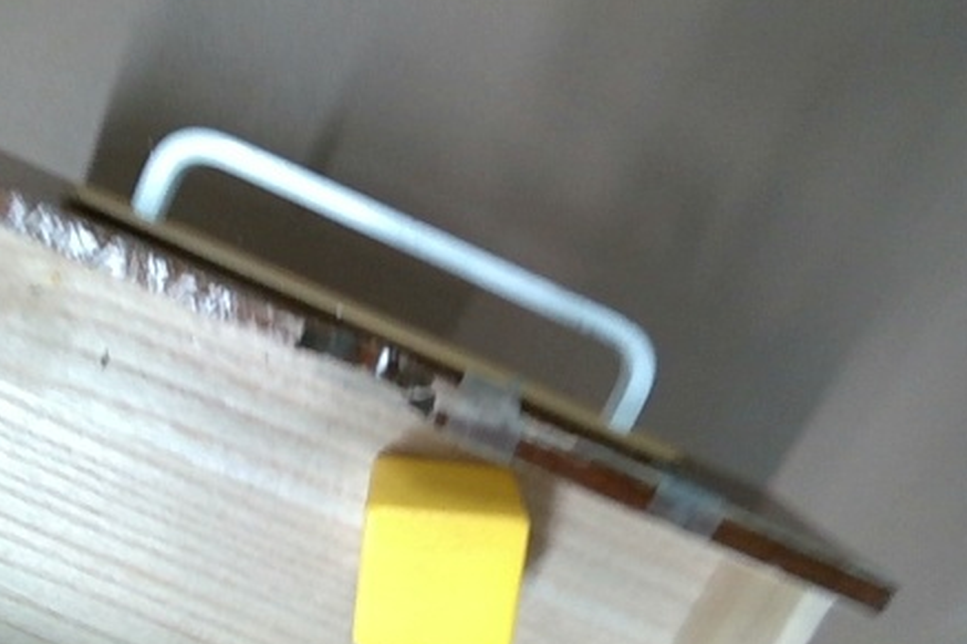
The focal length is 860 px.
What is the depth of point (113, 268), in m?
0.223
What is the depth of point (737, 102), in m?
0.372
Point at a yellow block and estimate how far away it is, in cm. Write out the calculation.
Position in the image: (445, 521)
Opposite edges: (361, 549), (520, 567)
Apparent span = sqrt((520 - 361)^2 + (567 - 549)^2) = 160 px
True span ≈ 4.9 cm
Depth = focal length * true span / apparent span = 860 * 4.9 / 160 = 26.3 cm
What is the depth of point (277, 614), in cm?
32.0
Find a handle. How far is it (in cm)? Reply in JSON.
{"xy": [193, 147], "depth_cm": 24.8}
